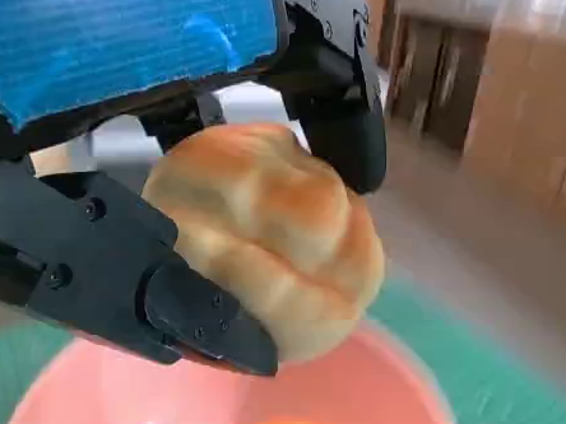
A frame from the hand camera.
depth reading for pixel [166, 373] (cm):
28.0
can see the bread:
Yes
pixel [409, 381] camera distance (cm):
24.1
